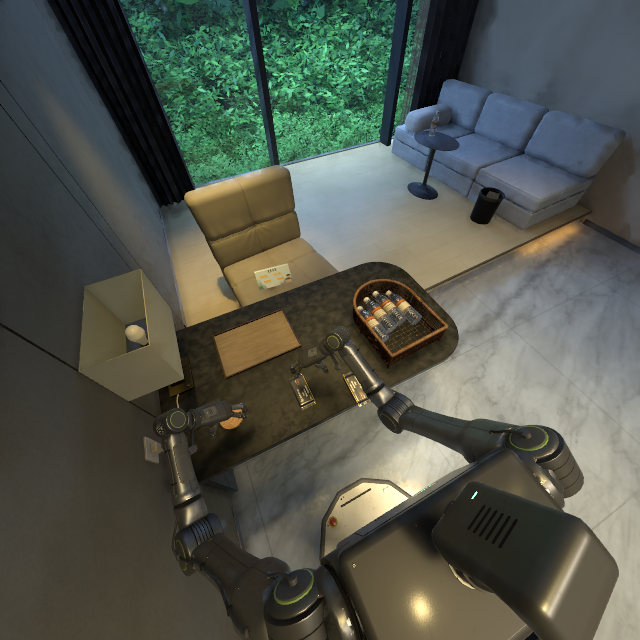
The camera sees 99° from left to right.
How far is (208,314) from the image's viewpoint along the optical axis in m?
2.396

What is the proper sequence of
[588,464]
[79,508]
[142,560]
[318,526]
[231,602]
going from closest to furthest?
1. [231,602]
2. [79,508]
3. [142,560]
4. [318,526]
5. [588,464]

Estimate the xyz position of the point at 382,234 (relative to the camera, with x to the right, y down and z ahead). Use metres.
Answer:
(0.684, -0.935, 2.985)

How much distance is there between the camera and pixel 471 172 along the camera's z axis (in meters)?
3.163

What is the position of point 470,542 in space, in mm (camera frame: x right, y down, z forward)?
(160, 236, 289)

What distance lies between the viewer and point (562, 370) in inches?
84.01

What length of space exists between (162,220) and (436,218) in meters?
3.204

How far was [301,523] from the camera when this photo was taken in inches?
63.62

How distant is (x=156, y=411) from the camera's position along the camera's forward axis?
1.179m

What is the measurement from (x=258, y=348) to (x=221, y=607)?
1029 mm

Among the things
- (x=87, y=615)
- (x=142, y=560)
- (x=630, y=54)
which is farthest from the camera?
(x=630, y=54)

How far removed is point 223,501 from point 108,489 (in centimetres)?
99.2

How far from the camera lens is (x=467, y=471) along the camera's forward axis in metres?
0.485

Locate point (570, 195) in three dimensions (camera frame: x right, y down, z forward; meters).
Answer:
(2.664, -1.324, 2.903)

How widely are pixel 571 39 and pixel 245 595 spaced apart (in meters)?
4.831

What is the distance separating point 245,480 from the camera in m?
1.758

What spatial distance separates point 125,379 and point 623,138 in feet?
14.243

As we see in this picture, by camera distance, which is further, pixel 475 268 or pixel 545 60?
pixel 545 60

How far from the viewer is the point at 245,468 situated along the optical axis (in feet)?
5.904

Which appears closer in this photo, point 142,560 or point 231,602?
point 231,602

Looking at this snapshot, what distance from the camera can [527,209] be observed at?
9.242 ft

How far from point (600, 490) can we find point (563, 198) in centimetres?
274.6

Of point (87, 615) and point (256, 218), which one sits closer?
point (87, 615)
